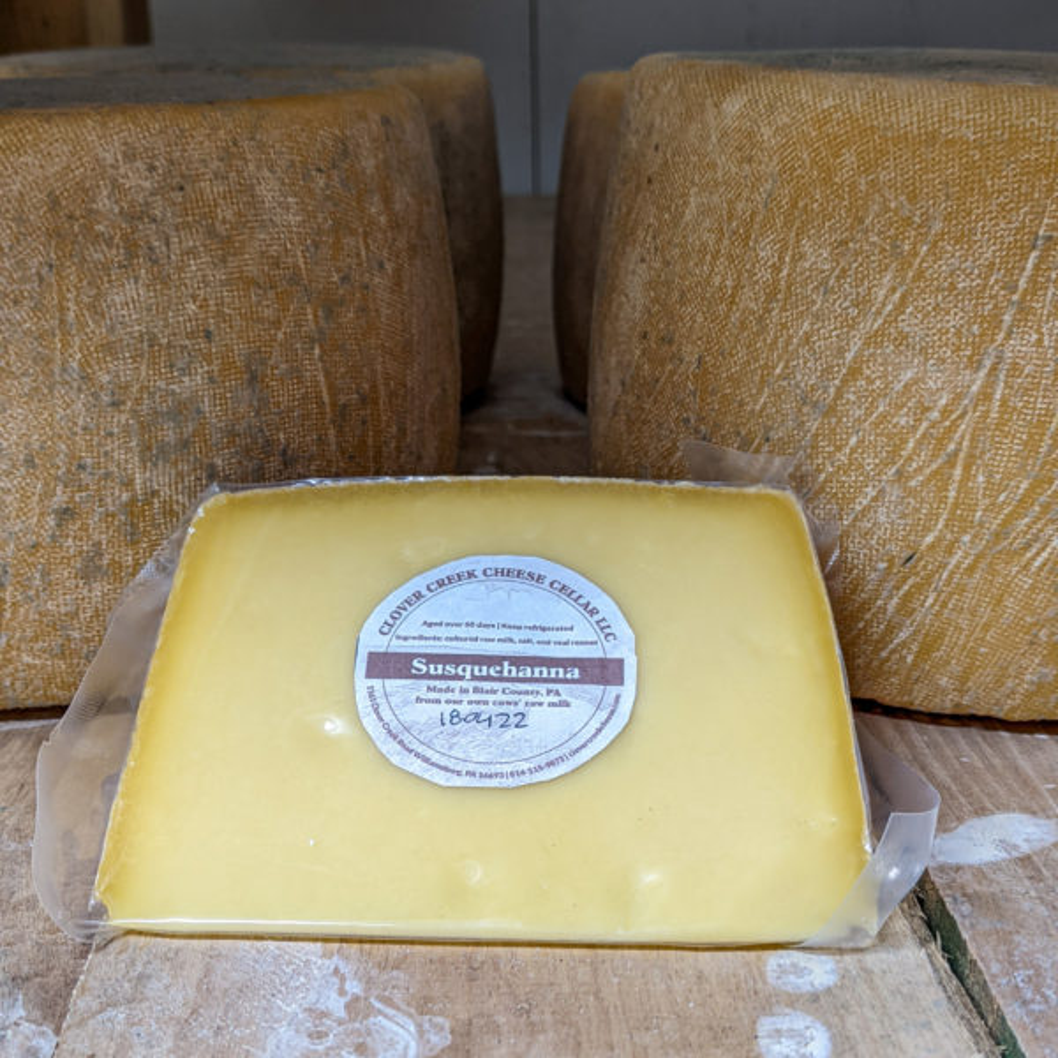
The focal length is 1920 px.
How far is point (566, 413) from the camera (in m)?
0.69
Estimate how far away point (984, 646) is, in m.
0.44
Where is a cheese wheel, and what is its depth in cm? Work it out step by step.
Pixel: (582, 219)
Opposite edges: (568, 395), (596, 74)
Apparent span = sqrt((596 - 568)^2 + (395 - 74)^2) = 322 px
True span: about 11.2 cm
Distance from the camera = focal length * true span / apparent span = 1920 * 11.2 / 322 = 66.8 cm
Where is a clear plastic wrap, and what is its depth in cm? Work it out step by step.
Pixel: (111, 729)
Opposite edges: (41, 750), (930, 841)
Apparent span = sqrt((930 - 41)^2 + (841 - 750)^2) = 894 px
True span: about 18.8 cm
Distance from the camera = focal length * true span / apparent span = 1920 * 18.8 / 894 = 40.4 cm
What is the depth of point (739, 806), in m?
0.38
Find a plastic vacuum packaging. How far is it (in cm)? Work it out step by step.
Pixel: (478, 723)
Opposite edges: (55, 730), (930, 787)
Apparent span = sqrt((930 - 55)^2 + (787 - 730)^2) = 877 px
True span: about 17.6 cm
Distance from the camera = focal length * true span / apparent span = 1920 * 17.6 / 877 = 38.5 cm
